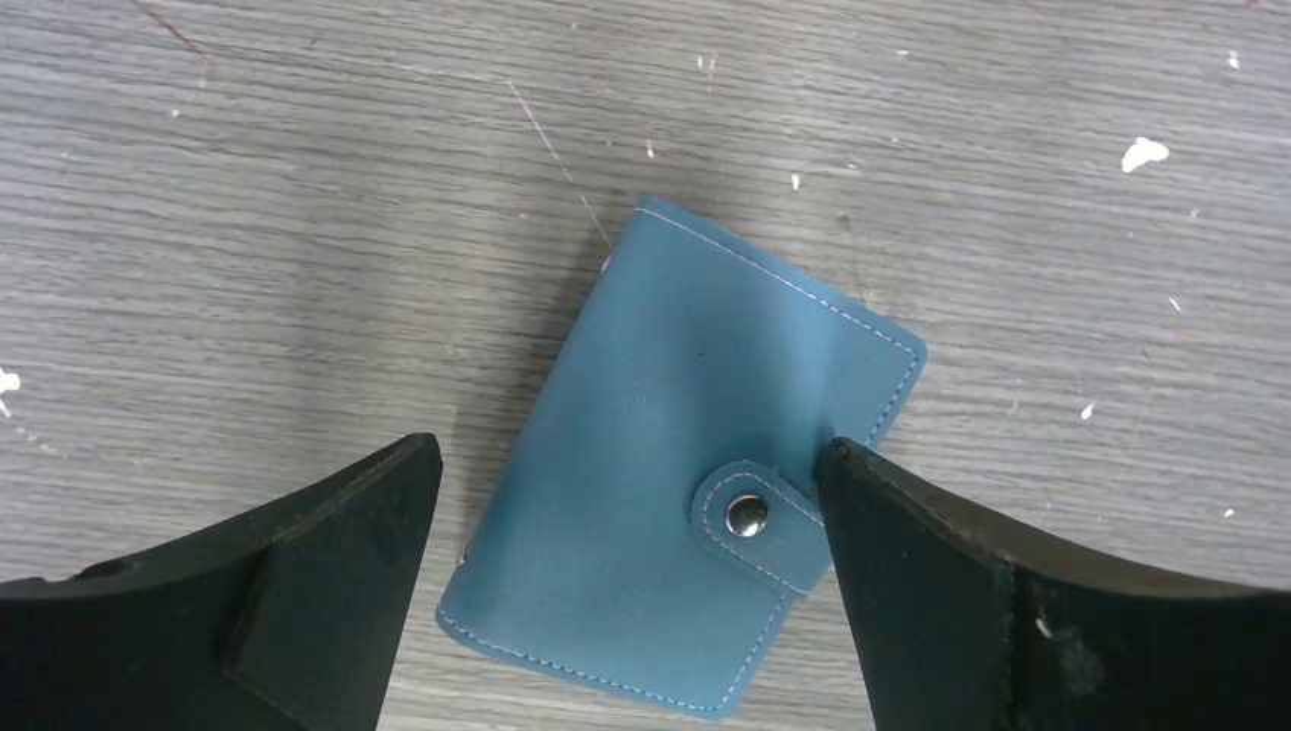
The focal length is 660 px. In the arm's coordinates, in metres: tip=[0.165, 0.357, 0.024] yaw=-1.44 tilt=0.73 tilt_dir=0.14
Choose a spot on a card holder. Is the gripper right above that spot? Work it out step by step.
Card holder: at (647, 556)
Where the gripper would land: (624, 453)
Gap right in the image: about 0.005 m
Gap up in the image: about -0.021 m
Image right, in the arm's axes = (cos(yaw), sin(yaw)) = (cos(-1.44), sin(-1.44)) = (0.130, -0.991)
Image up, in the arm's axes = (-sin(yaw), cos(yaw)) = (0.991, 0.130)
Move = gap right * image right + gap up * image up = 0.005 * (0.130, -0.991) + (-0.021) * (0.991, 0.130) = (-0.020, -0.008) m
Target = tip + move = (0.165, 0.357) + (-0.020, -0.008) = (0.145, 0.349) m
Distance to move = sqrt((-0.020)^2 + (-0.008)^2) = 0.022 m
Lined up (within 0.02 m)? 0.022 >= 0.02, so no
